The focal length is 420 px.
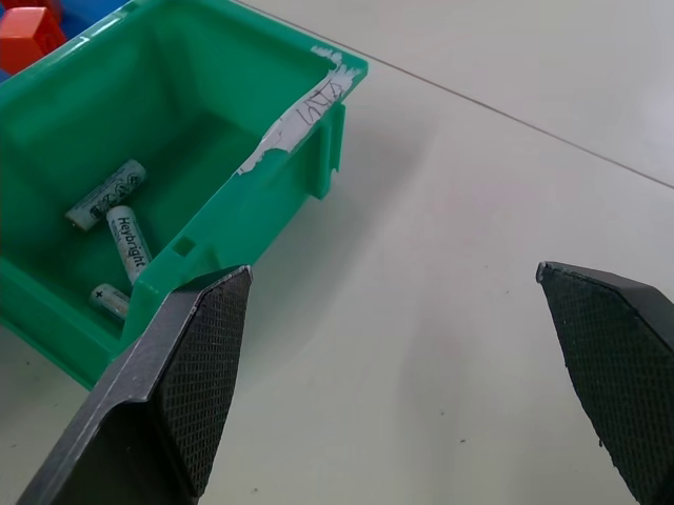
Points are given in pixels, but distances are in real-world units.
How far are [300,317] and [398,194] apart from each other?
0.095m

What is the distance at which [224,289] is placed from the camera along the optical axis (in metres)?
0.084

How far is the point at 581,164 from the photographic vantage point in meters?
0.270

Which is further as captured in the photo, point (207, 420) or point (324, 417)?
point (324, 417)

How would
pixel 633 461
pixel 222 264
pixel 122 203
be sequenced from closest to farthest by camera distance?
pixel 633 461 → pixel 222 264 → pixel 122 203

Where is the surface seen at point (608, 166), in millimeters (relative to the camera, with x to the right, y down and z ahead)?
(181, -56, 270)

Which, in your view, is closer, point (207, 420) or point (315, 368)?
point (207, 420)

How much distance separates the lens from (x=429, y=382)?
19.3cm

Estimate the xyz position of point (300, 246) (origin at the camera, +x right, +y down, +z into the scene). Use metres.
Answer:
(-0.017, -0.003, 0.224)

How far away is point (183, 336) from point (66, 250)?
198mm

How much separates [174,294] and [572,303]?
0.267 ft

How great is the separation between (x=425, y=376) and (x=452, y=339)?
0.076 feet

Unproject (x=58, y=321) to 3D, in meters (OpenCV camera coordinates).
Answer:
(-0.105, 0.027, 0.158)

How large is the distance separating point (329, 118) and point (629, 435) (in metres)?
0.173

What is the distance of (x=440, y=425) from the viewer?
183mm

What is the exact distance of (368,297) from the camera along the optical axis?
21.3 centimetres

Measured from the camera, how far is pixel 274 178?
0.173 meters

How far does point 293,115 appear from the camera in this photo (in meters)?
0.185

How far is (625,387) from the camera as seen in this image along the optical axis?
0.070 meters

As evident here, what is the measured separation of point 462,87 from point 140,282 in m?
0.263

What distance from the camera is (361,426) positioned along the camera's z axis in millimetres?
183

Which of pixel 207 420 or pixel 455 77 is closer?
pixel 207 420

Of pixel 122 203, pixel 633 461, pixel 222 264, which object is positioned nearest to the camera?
pixel 633 461
